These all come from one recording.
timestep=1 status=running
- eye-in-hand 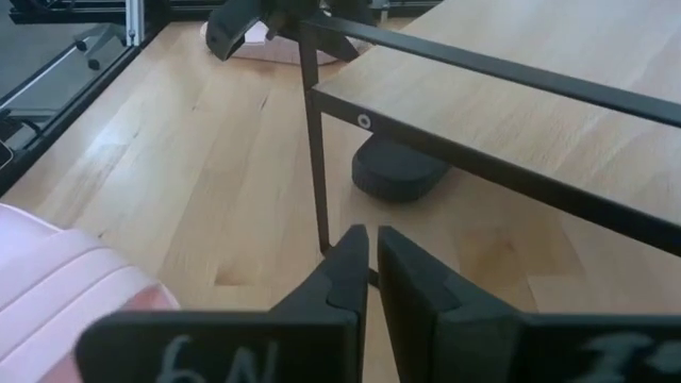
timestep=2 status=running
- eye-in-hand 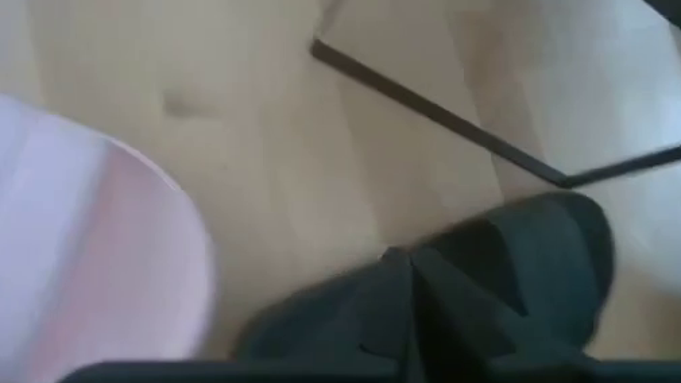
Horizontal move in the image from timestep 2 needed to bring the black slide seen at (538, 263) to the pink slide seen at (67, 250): left.
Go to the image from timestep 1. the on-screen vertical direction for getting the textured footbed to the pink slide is down
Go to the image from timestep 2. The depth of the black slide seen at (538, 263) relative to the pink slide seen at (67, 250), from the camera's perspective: farther.
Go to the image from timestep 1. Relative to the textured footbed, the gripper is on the left.
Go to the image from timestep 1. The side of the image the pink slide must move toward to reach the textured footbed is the right.
